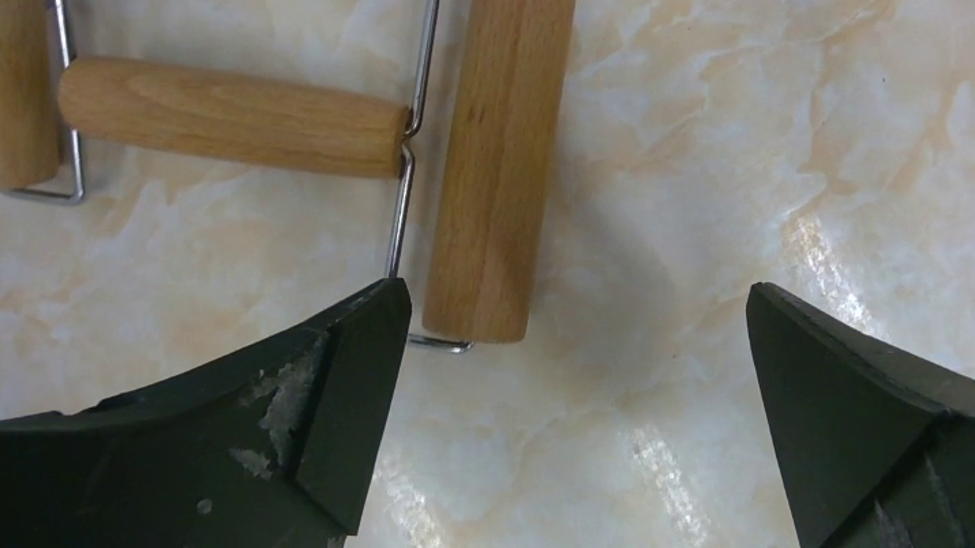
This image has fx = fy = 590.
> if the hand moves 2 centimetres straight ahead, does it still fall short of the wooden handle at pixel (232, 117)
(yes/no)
Yes.
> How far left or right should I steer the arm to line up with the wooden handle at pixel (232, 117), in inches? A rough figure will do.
It's 4 inches to the left.
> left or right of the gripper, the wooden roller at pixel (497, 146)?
Left, I think.
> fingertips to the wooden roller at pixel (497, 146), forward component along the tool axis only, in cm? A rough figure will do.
Still 4 centimetres.
